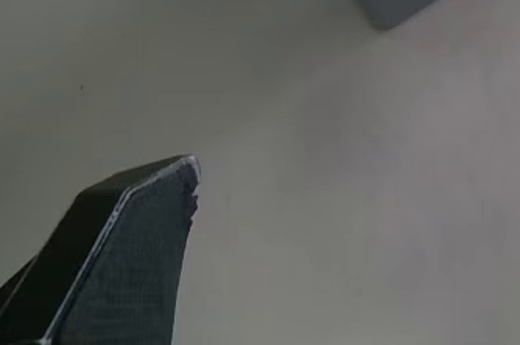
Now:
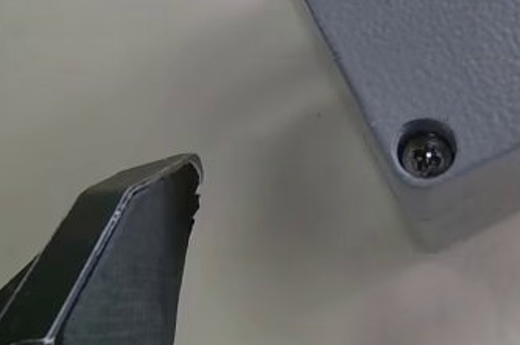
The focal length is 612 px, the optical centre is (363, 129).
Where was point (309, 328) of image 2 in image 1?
[294, 97]
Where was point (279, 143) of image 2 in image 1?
out of view
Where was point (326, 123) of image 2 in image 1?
out of view
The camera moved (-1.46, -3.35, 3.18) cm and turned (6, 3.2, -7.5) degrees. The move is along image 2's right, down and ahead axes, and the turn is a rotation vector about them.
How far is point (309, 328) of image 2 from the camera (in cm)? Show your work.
Match in image 1: (294, 97)
Lens distortion: small
With the camera's turn undone = (294, 97) rotated by (-6, -3.2, 7.5) degrees = (260, 150)
Shift in y = 150 − 328 = -178 px
Pixels from centre = 150 − 129 = 21 px
Depth = (focal length × move down − pixels from centre × move ahead) ÷ shift = (612 × (-3.35) − 21 × 3.18) ÷ (-178) = (-2050.2 − 66.78) ÷ (-178) = -2116.98 ÷ (-178) = 11.9 cm
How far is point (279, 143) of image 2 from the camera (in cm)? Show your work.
Match in image 1: out of view, so can't triangulate
Depth ≈ 13.1 cm
